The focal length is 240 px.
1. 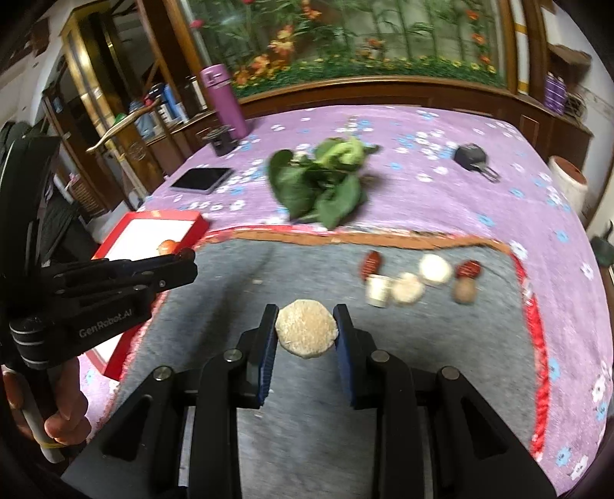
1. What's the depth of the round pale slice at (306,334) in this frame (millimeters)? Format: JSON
{"estimate_mm": 96}
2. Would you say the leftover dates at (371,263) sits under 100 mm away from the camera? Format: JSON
{"estimate": false}
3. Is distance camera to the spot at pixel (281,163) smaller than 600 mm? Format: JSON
{"estimate": true}
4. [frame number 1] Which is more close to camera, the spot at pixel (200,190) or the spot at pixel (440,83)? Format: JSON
{"estimate": "spot at pixel (200,190)"}
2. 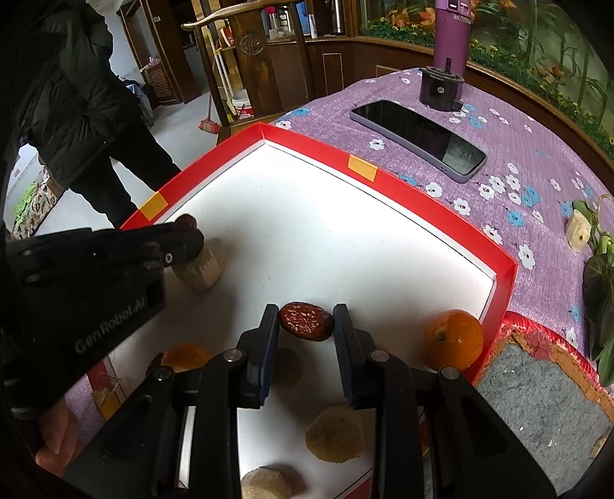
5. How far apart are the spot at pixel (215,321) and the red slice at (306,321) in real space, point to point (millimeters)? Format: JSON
{"estimate_mm": 65}
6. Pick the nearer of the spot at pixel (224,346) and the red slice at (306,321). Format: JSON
{"estimate": "red slice at (306,321)"}
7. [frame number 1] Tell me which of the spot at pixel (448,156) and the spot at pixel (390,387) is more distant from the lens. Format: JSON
{"estimate": "spot at pixel (448,156)"}
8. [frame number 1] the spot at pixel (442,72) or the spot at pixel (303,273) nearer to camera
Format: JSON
{"estimate": "spot at pixel (303,273)"}
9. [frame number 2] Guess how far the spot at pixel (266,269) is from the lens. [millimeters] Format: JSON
{"estimate_mm": 151}
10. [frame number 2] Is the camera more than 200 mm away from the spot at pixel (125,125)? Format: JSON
{"estimate": true}
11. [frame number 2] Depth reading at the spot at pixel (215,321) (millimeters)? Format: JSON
{"estimate_mm": 136}
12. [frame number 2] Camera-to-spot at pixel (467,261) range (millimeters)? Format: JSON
{"estimate_mm": 136}
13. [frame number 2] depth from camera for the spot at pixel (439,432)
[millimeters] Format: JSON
{"estimate_mm": 46}
